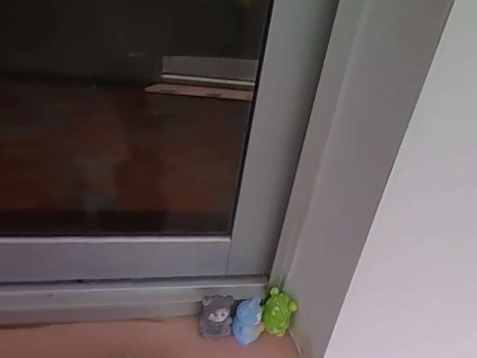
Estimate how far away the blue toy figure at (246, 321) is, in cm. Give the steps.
Opposite edges: (244, 300), (248, 345)
True size ~ 5.4 cm
Size in the image = sqrt((248 - 244)**2 + (345 - 300)**2) = 45 px
Focal length ~ 420 px
Depth = focal length * true size / size in the image = 420 * 5.4 / 45 = 50.4 cm
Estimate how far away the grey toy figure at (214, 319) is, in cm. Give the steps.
Opposite edges: (216, 295), (216, 338)
True size ~ 5.2 cm
Size in the image = 338 - 295 = 43 px
Depth = focal length * true size / size in the image = 420 * 5.2 / 43 = 50.8 cm
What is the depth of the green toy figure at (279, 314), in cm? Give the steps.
Opposite edges: (286, 294), (268, 332)
True size ~ 5.3 cm
Size in the image = sqrt((286 - 268)**2 + (332 - 294)**2) = 42 px
Depth = focal length * true size / size in the image = 420 * 5.3 / 42 = 53.0 cm
